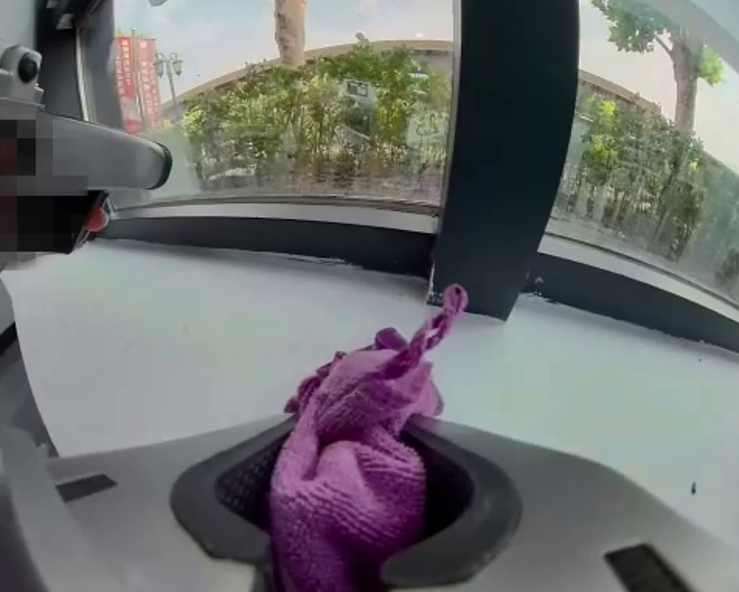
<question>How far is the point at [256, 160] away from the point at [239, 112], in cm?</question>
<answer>8.0 centimetres.</answer>
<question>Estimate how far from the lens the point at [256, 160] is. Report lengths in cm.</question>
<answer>30.8 centimetres.</answer>
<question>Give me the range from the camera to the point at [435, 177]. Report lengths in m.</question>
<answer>0.266 metres.</answer>
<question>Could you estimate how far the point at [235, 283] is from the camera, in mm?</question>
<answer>242 millimetres.</answer>
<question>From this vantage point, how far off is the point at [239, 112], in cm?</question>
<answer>26.7 centimetres.</answer>
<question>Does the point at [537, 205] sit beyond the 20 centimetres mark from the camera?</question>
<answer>No.</answer>
